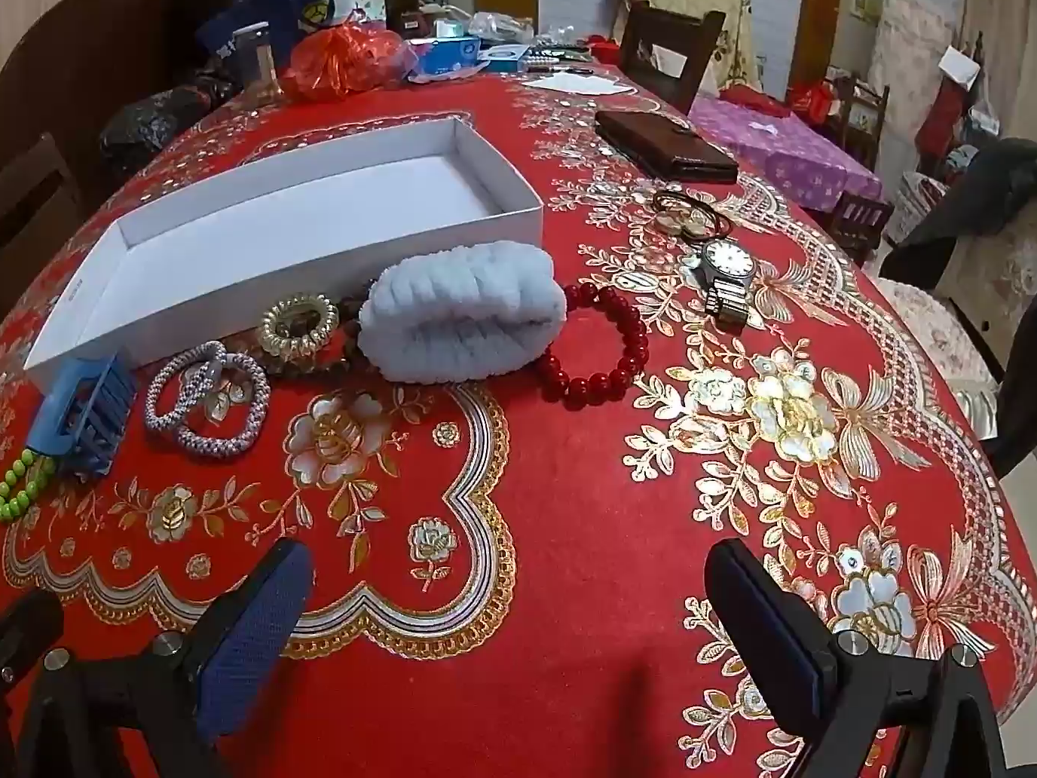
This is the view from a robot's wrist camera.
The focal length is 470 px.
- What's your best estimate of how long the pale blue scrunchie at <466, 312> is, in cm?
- 8.0 cm
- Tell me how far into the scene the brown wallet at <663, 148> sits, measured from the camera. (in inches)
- 13.5 in
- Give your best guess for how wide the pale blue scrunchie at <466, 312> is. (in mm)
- 54 mm
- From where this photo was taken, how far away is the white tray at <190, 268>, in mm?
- 270 mm
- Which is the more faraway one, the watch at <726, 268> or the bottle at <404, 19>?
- The bottle
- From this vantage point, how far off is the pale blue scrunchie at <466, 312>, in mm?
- 167 mm
